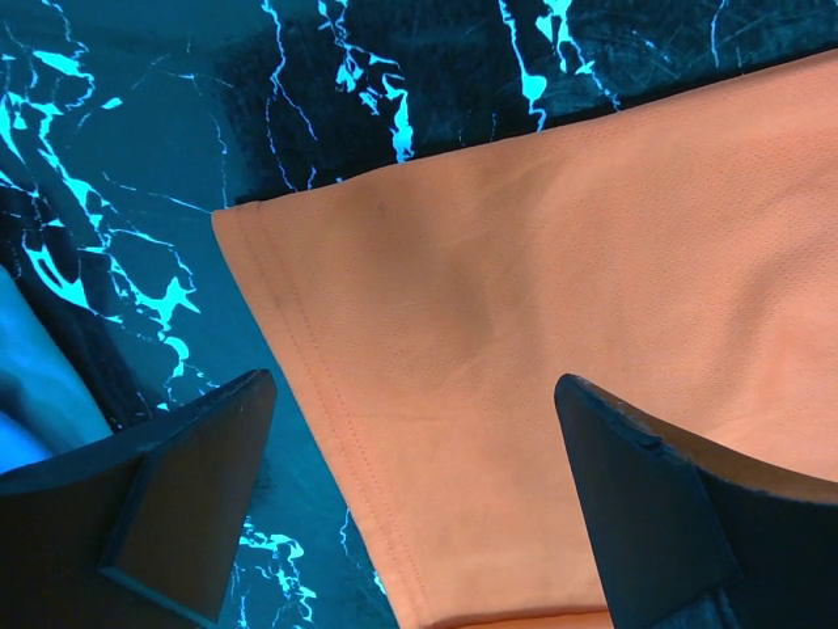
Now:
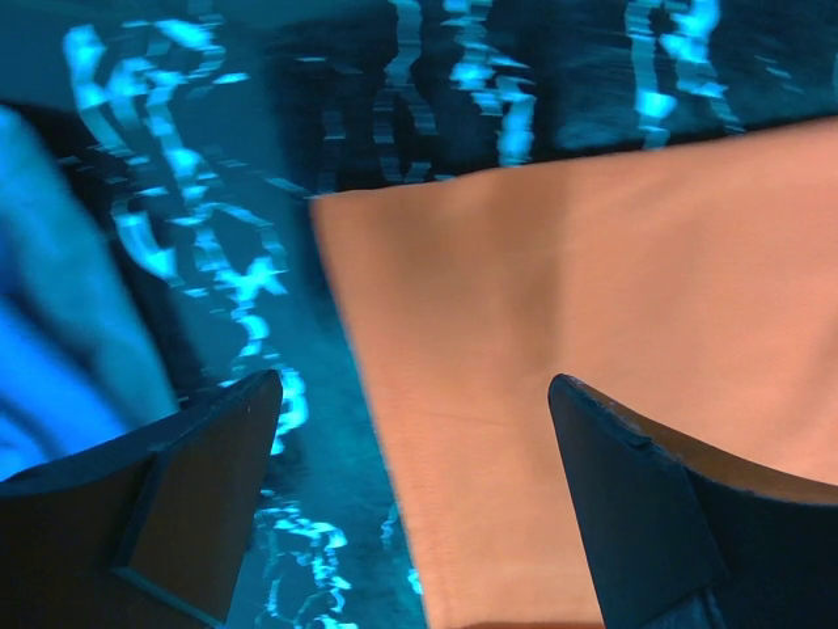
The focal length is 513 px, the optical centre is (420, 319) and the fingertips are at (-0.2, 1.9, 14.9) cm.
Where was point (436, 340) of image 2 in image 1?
[357, 341]
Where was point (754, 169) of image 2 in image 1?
[643, 141]
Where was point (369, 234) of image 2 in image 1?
[274, 243]
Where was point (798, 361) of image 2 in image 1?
[717, 325]
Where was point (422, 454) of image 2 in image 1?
[362, 456]
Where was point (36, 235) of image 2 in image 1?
out of view
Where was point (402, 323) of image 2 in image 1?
[320, 328]
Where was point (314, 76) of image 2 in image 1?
[195, 94]
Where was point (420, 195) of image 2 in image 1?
[319, 200]
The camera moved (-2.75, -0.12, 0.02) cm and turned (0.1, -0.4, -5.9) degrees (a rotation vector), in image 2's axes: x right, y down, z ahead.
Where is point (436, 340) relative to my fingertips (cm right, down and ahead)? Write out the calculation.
Match in image 1: (357, 341)
Lens distortion: small
Corrected for the turn = (357, 341) rotated by (-0.1, 0.4, 5.9) degrees = (359, 335)
Parallax in x = 359 − 436 = -77 px
Pixels from centre = 359 − 420 = -61 px
Depth = (focal length × move right − pixels from centre × move ahead) ÷ parallax = (513 × (-2.75) − (-61) × 0.02) ÷ (-77) = (-1410.75 − (-1.22)) ÷ (-77) = -1409.53 ÷ (-77) = 18.3 cm
Right of the camera = (x − centre x) × depth ÷ focal length = (436 − 420) × 18.3 ÷ 513 = 0.6 cm
Down from the camera = (y − centre y) × depth ÷ focal length = (340 − 319) × 18.3 ÷ 513 = 0.7 cm
From the fingertips = (right, down, depth) − fingertips = (0.6, 0.7, 18.3) − (-0.2, 1.9, 14.9) = (0.8, -1.2, 3.4) cm
Between the fingers? no
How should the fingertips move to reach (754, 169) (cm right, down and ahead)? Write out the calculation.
Match in image 1: (643, 141)
Lens distortion: small
Corrected for the turn = (643, 141) rotated by (-0.1, 0.4, 5.9) degrees = (664, 166)
Parallax in x = 664 − 754 = -90 px
Pixels from centre = 664 − 420 = 244 px
Depth = (focal length × move right − pixels from centre × move ahead) ÷ parallax = (513 × (-2.75) − 244 × 0.02) ÷ (-90) = (-1410.75 − 4.88) ÷ (-90) = -1415.63 ÷ (-90) = 15.7 cm
Right of the camera ≈ 10.4 cm
Down from the camera ≈ -4.7 cm
From the fingertips = (right, down, depth) − fingertips = (10.4, -4.7, 15.7) − (-0.2, 1.9, 14.9) = (10.6, -6.6, 0.8) cm
Between the fingers? no
